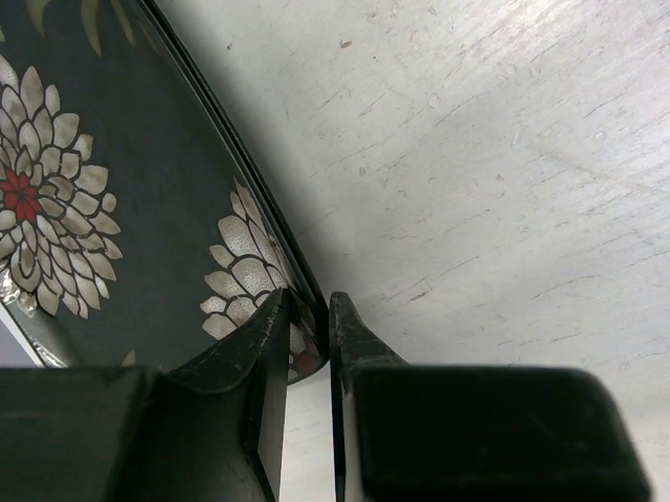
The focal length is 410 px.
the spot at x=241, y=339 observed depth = 10 centimeters
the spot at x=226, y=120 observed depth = 16 centimeters
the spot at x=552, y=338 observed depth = 15 centimeters
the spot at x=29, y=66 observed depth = 17 centimeters
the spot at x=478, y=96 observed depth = 13 centimeters
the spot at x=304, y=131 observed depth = 16 centimeters
